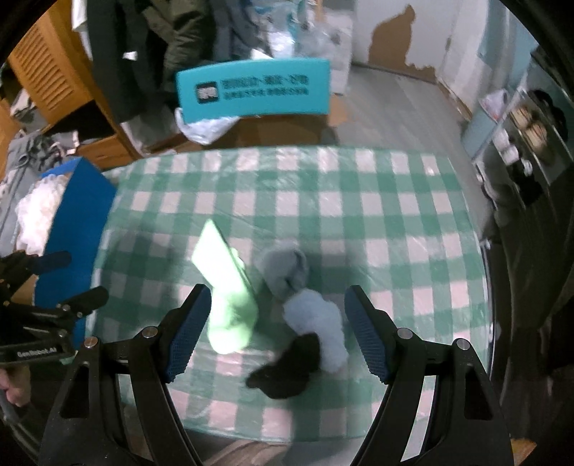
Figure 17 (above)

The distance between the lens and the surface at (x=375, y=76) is 107.7 centimeters.
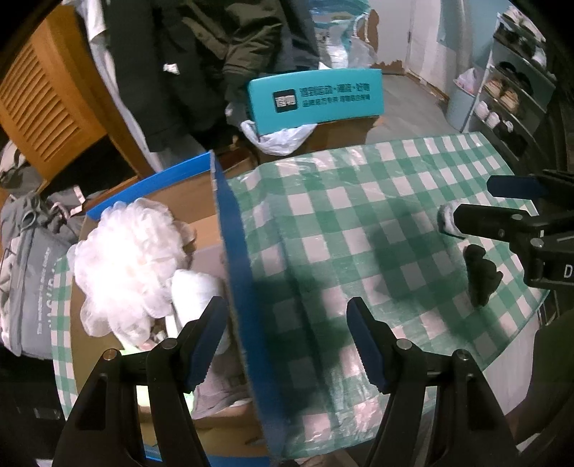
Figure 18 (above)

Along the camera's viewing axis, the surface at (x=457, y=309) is 21.7 centimeters out.
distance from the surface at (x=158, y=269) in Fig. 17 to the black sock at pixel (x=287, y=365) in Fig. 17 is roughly 20.8 centimeters
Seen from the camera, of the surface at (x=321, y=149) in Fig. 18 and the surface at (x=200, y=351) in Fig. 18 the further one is the surface at (x=321, y=149) in Fig. 18.
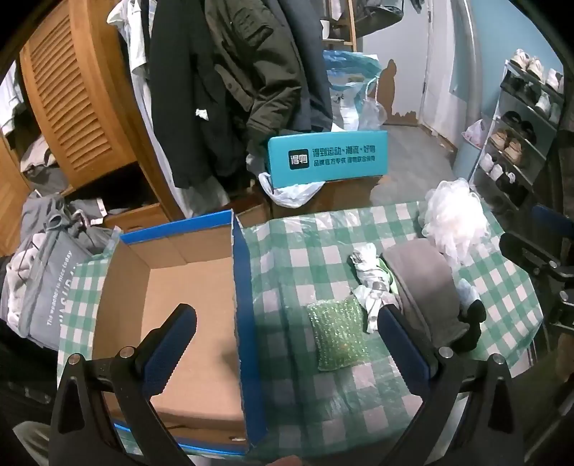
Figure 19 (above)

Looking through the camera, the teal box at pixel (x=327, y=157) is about 53.6 centimeters away.
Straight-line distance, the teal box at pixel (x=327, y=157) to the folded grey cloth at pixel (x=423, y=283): 39.2 centimeters.
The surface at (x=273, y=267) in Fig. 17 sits 23.0 centimeters from the camera.
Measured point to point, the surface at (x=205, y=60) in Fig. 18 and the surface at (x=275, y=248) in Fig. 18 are 49.6 centimeters apart.
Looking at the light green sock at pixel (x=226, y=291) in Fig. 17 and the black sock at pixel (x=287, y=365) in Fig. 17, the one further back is the light green sock.
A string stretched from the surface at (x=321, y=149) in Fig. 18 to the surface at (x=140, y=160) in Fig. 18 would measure 60.3 centimeters.
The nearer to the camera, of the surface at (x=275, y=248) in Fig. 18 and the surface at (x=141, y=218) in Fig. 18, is the surface at (x=141, y=218) in Fig. 18.
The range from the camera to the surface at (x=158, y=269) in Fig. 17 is 27.0 centimeters.
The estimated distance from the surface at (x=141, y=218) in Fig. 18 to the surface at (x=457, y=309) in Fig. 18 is 40.6 centimeters.
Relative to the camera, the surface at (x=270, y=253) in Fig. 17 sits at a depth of 23.7 centimeters.
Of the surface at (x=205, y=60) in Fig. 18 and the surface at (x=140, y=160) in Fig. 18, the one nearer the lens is the surface at (x=205, y=60) in Fig. 18.
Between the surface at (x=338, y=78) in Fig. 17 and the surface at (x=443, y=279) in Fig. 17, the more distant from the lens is the surface at (x=338, y=78) in Fig. 17.
